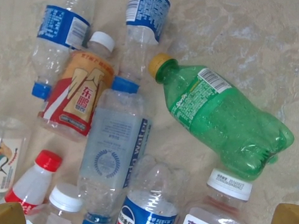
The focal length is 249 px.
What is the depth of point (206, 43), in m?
0.29
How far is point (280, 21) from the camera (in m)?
0.26
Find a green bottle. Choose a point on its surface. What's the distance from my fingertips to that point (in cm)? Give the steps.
Where the fingertips would meet: pixel (147, 215), depth ≈ 9.4 cm
Green bottle: pixel (223, 118), depth ≈ 21.5 cm
Ahead = object depth - fingertip depth = 21.5 - 9.4 = 12.1 cm
Right of the fingertips ≈ 6.7 cm
Down from the fingertips ≈ -4.0 cm
Distance = sqrt(ahead^2 + right^2 + down^2) = sqrt(12.1^2 + 6.7^2 + (-4.0)^2) = 14.4 cm
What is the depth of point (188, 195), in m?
0.28
